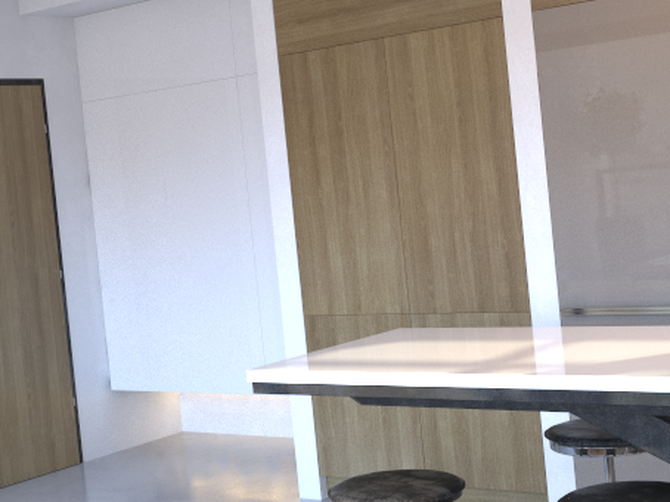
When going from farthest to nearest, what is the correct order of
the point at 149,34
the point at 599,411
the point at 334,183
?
the point at 149,34
the point at 334,183
the point at 599,411

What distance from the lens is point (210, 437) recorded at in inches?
299

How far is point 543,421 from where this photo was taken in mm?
5219

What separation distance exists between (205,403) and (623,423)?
14.8ft

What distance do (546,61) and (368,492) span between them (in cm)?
228

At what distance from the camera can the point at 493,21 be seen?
5.16m

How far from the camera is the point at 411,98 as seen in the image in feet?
17.8

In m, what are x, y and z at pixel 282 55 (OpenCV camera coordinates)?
(-0.23, -0.87, 5.78)

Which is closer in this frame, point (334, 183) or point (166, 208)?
point (334, 183)

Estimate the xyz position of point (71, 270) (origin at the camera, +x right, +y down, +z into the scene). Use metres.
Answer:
(-1.46, 0.11, 7.18)

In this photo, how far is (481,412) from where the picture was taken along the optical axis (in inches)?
212

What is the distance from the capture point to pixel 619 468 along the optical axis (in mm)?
5057

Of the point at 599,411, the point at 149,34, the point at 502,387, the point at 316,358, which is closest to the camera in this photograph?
the point at 502,387

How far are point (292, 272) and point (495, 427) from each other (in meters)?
1.15

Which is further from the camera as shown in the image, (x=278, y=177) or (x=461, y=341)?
(x=278, y=177)

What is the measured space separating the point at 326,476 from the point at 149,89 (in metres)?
2.36

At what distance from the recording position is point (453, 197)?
5.35 m

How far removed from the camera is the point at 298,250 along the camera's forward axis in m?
5.83

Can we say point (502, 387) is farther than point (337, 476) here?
No

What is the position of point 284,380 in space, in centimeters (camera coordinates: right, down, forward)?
(-14, 36, 368)

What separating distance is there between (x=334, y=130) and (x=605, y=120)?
4.06 ft

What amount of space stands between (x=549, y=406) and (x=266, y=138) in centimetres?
259

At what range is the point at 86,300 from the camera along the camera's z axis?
726 cm
